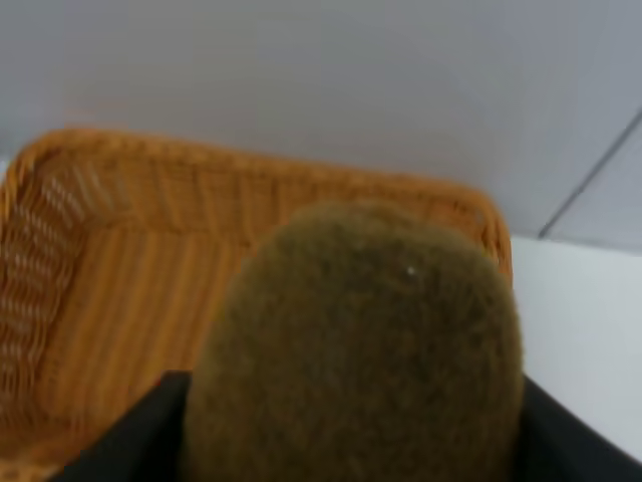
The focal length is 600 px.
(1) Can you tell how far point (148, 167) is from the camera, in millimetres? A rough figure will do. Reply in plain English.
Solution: Point (148, 167) lies at roughly 384 millimetres from the camera.
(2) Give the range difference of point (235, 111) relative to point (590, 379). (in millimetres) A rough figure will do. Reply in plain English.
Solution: Along the optical axis, point (235, 111) is offset behind point (590, 379) by 273 millimetres.
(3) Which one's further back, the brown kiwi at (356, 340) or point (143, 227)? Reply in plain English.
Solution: Between the brown kiwi at (356, 340) and point (143, 227), the one lying at greater depth is point (143, 227).
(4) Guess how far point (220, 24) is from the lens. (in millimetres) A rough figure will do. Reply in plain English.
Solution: The camera sees point (220, 24) at a depth of 322 millimetres.
